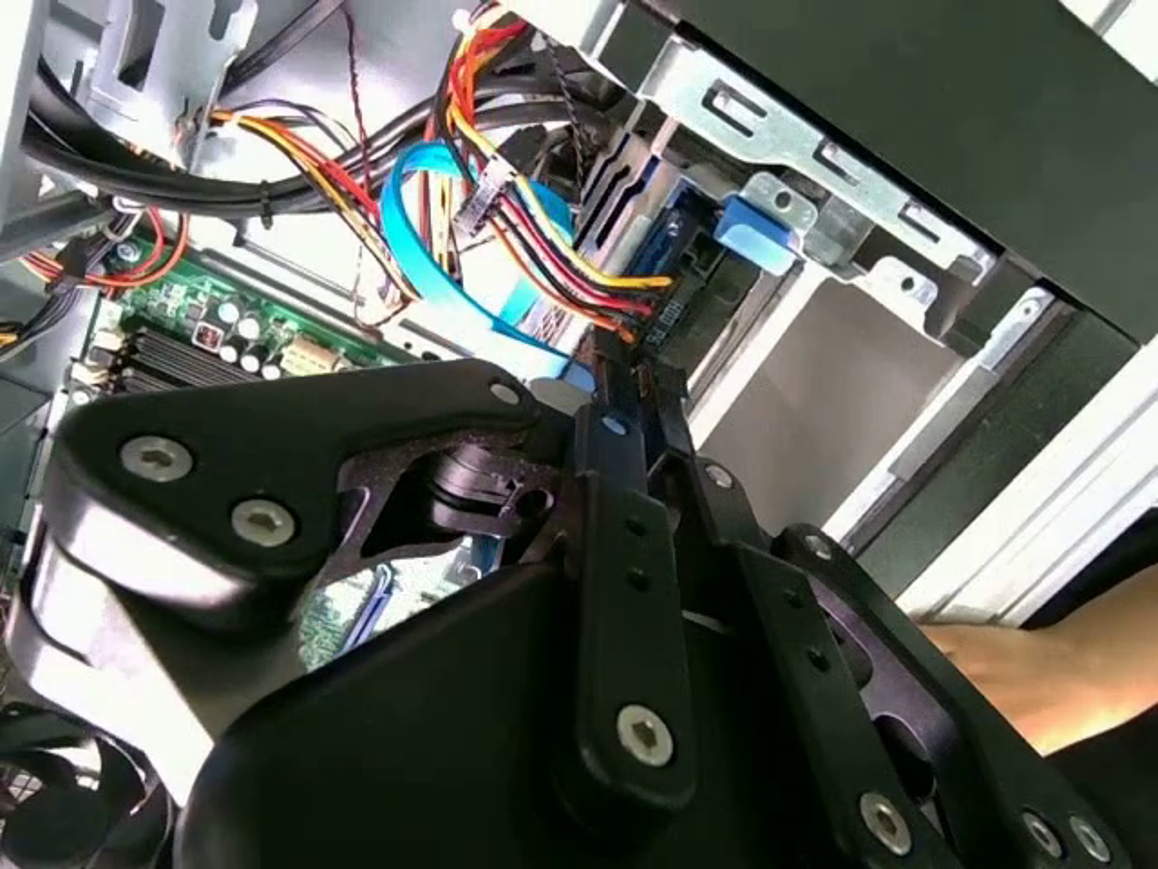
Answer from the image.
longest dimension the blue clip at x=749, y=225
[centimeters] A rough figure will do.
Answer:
2 cm
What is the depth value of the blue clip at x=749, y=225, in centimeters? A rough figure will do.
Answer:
15 cm
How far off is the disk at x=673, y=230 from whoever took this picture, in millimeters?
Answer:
161 mm
